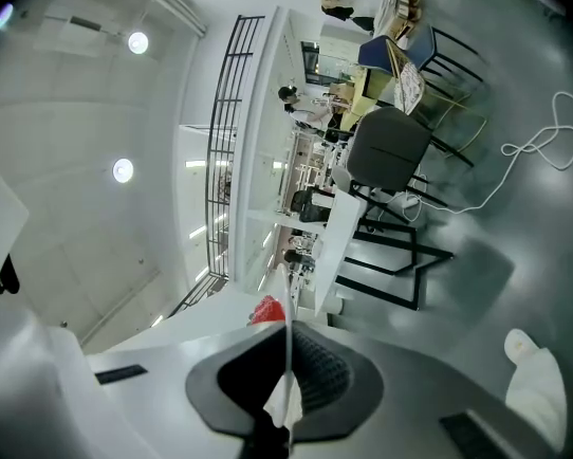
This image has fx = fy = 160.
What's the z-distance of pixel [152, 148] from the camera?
3.43 m
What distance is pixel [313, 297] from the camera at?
2.34 m
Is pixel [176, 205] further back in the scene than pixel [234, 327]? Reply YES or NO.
YES
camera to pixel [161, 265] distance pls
4.78 m
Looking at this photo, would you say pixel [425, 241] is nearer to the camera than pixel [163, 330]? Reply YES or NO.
YES
